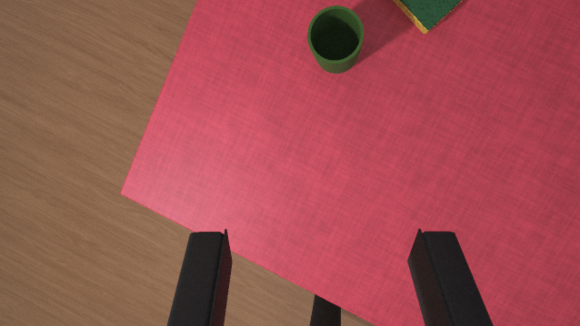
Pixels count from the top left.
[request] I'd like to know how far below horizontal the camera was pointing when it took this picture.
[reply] ~80°.
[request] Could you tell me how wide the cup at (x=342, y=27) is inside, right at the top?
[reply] ~0.048m.
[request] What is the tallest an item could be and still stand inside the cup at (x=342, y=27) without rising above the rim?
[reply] ~0.076m.
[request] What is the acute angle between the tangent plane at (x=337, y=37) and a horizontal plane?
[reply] ~0°.
